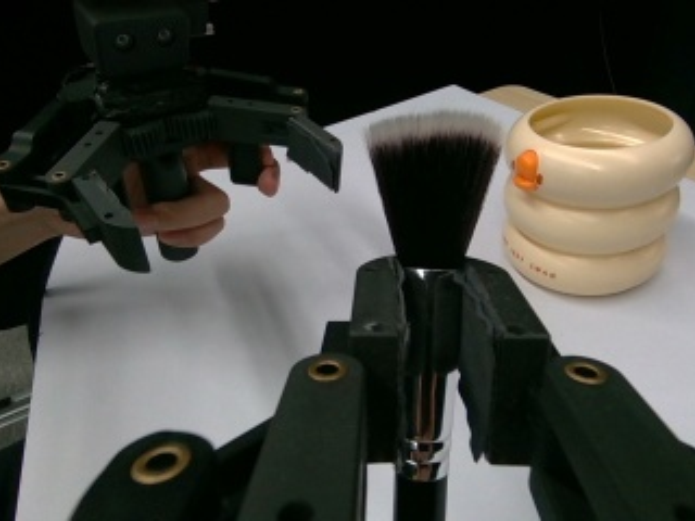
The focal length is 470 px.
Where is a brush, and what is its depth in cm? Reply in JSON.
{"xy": [435, 148], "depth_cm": 7.8}
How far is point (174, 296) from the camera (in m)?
0.358
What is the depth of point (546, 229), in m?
0.274
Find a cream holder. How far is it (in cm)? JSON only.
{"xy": [594, 239], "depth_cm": 26.5}
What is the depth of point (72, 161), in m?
0.188
